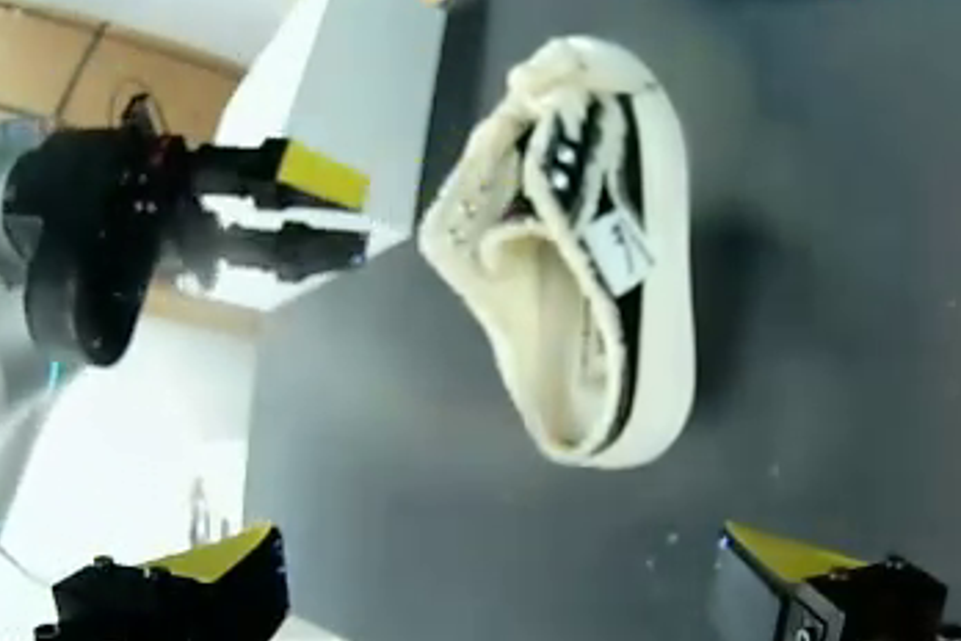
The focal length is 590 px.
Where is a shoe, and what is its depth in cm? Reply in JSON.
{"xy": [553, 230], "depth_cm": 24.0}
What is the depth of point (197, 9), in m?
1.552
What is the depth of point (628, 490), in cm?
28.6
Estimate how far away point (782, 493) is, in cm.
22.4
